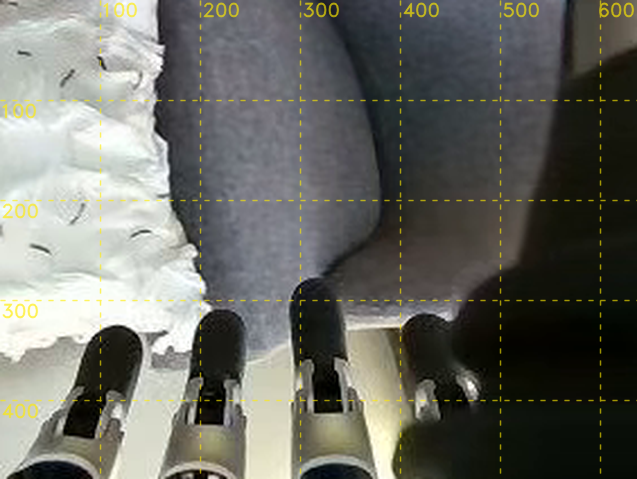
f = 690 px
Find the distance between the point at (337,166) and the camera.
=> 1.026 meters
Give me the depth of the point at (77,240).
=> 0.650 meters
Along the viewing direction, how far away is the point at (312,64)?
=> 1.011 meters
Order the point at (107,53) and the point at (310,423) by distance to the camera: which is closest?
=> the point at (310,423)
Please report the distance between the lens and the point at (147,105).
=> 0.717 meters
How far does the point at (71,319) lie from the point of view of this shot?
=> 0.675 meters
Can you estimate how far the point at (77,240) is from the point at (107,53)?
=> 0.195 meters
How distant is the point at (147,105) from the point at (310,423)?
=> 0.656 meters
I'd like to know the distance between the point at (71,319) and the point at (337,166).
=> 0.483 meters
